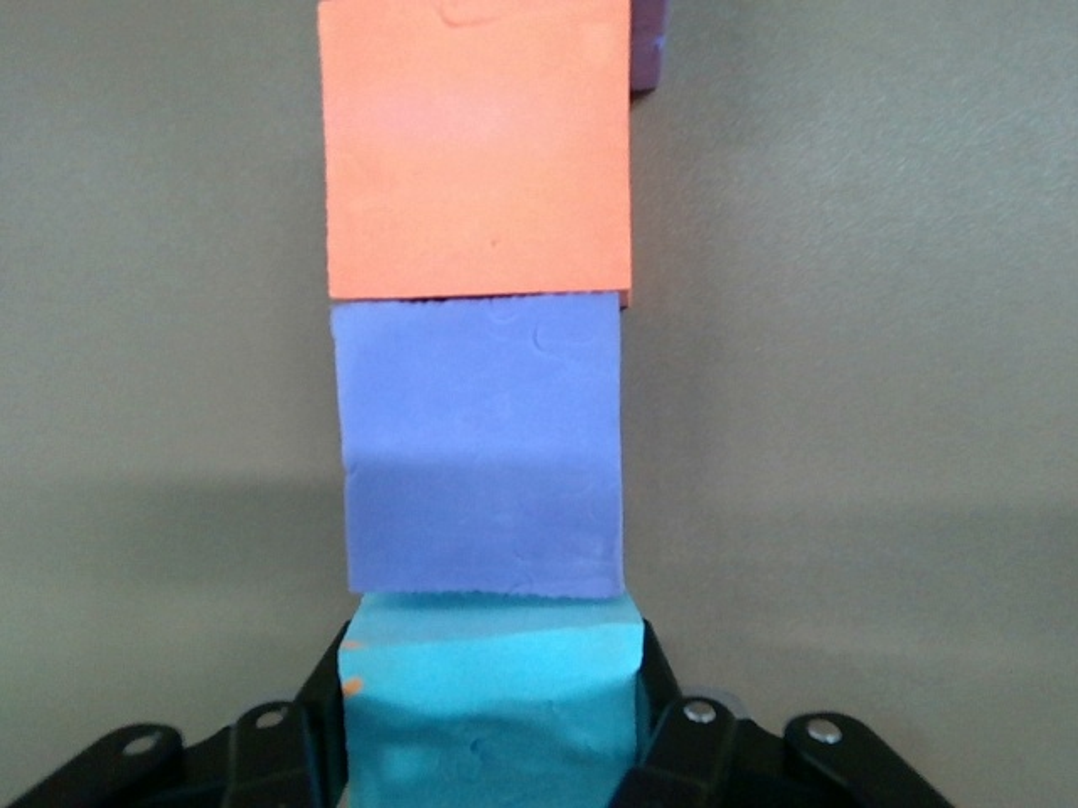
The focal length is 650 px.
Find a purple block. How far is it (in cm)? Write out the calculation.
Position in the image: (480, 428)
Edges: (475, 300), (479, 589)
Apparent size = sqrt((479 - 475)^2 + (589 - 300)^2) = 289 px
Real size ≈ 5.9 cm
Depth = focal length * real size / apparent size = 650 * 5.9 / 289 = 13.3 cm
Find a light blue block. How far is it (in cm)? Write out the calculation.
Position in the image: (489, 699)
Edges: (346, 701), (634, 701)
Apparent size = 634 - 346 = 288 px
Real size ≈ 5.6 cm
Depth = focal length * real size / apparent size = 650 * 5.6 / 288 = 12.6 cm
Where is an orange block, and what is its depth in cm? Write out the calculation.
Position in the image: (477, 113)
Edges: (327, 149), (627, 149)
Apparent size = 627 - 327 = 300 px
Real size ≈ 6.0 cm
Depth = focal length * real size / apparent size = 650 * 6.0 / 300 = 13.0 cm
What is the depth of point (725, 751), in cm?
10.2
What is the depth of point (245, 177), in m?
0.192
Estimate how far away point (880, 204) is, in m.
0.172
